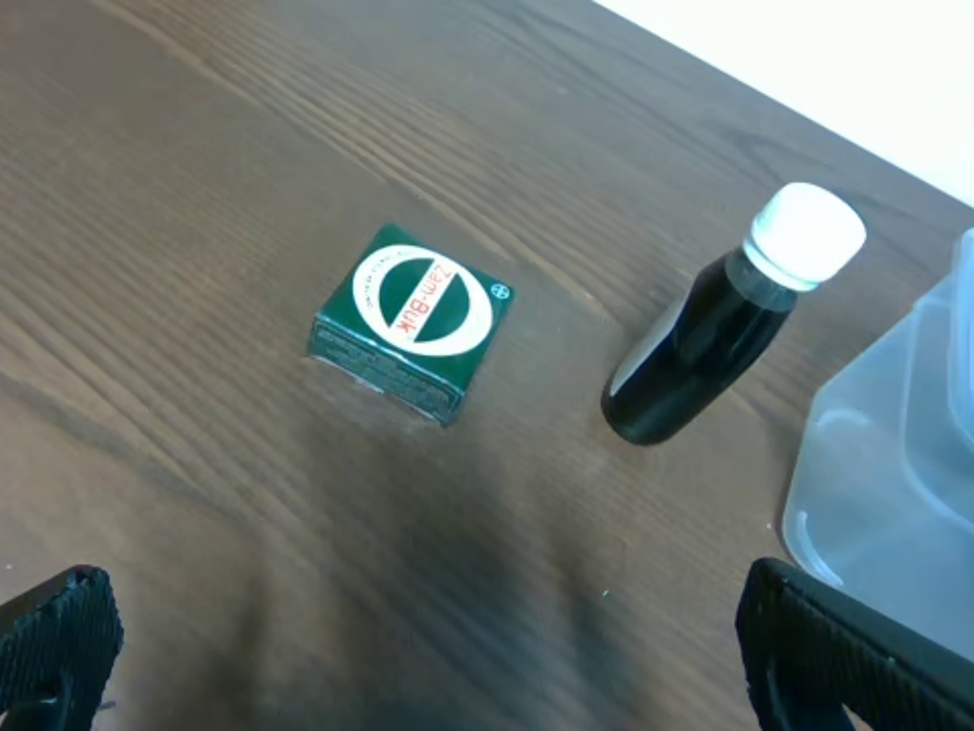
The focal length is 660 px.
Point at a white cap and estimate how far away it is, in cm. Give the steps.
Location: (806, 230)
Edges: (769, 275), (838, 198)
Size in pixels = sqrt((838 - 769)^2 + (275 - 198)^2) = 103 px
Real size: about 3.3 cm
Depth = focal length * real size / size in pixels = 660 * 3.3 / 103 = 21.1 cm
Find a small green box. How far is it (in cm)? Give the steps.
Location: (414, 311)
Edges: (341, 284), (482, 357)
Size in pixels = sqrt((482 - 341)^2 + (357 - 284)^2) = 159 px
Real size: about 6.0 cm
Depth = focal length * real size / size in pixels = 660 * 6.0 / 159 = 24.9 cm
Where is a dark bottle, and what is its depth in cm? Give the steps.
Location: (707, 338)
Edges: (620, 431), (836, 200)
Size in pixels = sqrt((836 - 620)^2 + (431 - 200)^2) = 316 px
Real size: about 11.4 cm
Depth = focal length * real size / size in pixels = 660 * 11.4 / 316 = 23.8 cm
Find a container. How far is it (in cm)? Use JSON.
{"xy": [920, 518], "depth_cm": 22.3}
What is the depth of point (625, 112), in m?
0.449
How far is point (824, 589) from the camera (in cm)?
8.0
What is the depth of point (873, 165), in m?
0.505
